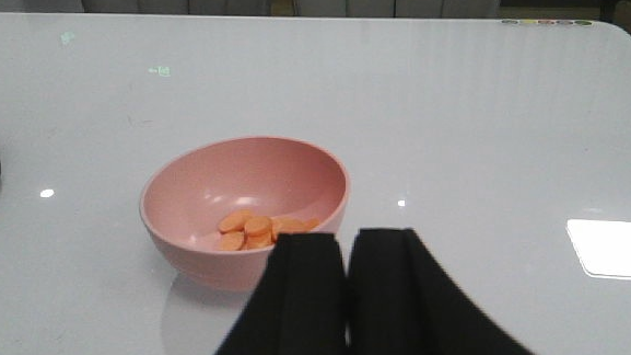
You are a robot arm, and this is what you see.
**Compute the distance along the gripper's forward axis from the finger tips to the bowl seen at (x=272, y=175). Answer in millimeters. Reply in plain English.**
Only counting the approach direction, the bowl seen at (x=272, y=175) is forward of the fingertip plane by 282 mm.

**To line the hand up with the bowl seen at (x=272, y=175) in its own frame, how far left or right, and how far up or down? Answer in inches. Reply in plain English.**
The alignment correction needed for the bowl seen at (x=272, y=175) in the gripper's frame is 2 in left and 5 in down.

